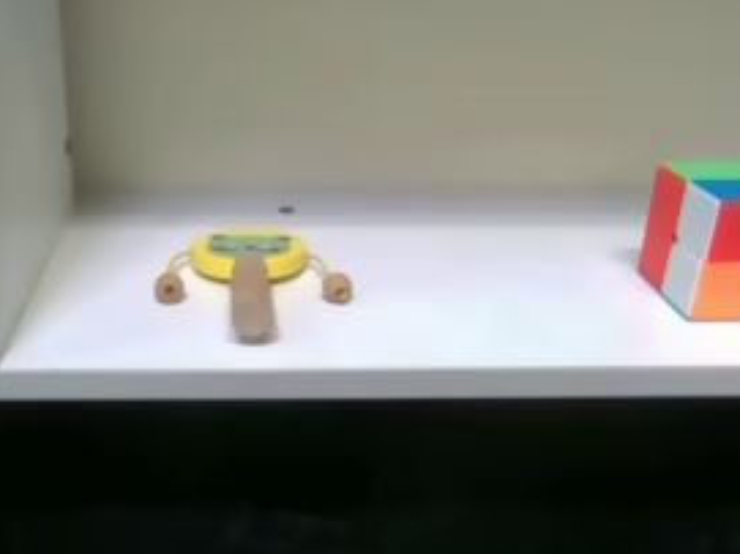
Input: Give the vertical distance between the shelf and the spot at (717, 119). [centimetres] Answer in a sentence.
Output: Measured up from the shelf, the spot at (717, 119) is at 3.8 centimeters.
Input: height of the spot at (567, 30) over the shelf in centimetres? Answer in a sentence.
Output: Relative to the shelf, the height of the spot at (567, 30) is 8.4 centimeters.
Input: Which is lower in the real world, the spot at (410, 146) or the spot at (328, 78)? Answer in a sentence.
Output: Of the spot at (410, 146) and the spot at (328, 78), the spot at (410, 146) is lower.
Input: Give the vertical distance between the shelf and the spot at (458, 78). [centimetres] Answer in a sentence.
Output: Relative to the shelf, the height of the spot at (458, 78) is 5.9 centimeters.
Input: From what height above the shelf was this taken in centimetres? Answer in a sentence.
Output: The lens's height over the shelf is 16.5 centimeters.
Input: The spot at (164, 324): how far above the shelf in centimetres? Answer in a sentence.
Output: The spot at (164, 324) is 0.0 centimeters above the shelf.
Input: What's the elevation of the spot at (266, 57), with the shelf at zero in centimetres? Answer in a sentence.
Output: Measured up from the shelf, the spot at (266, 57) is at 6.9 centimeters.
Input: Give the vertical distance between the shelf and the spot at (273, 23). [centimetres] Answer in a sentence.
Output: The spot at (273, 23) is 8.6 centimeters above the shelf.
